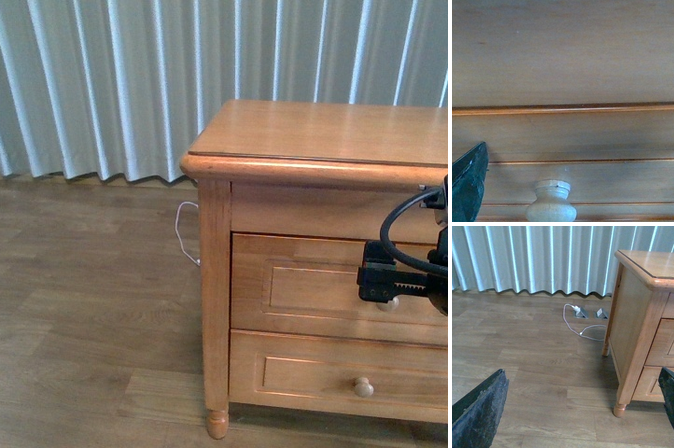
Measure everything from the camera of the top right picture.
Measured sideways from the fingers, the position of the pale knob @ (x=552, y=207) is 15 mm to the left.
